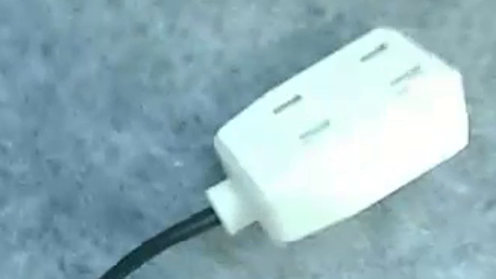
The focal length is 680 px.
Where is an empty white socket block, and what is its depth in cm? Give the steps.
Position in the image: (342, 137)
Opposite edges: (216, 210), (452, 68)
Size in the image = √((452 − 216)² + (210 − 68)²) = 275 px
Actual size ≈ 5.9 cm
Depth = focal length × actual size / size in the image = 680 × 5.9 / 275 = 14.6 cm
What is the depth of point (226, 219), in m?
0.158
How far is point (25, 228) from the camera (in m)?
0.160
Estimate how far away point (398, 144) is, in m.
0.141
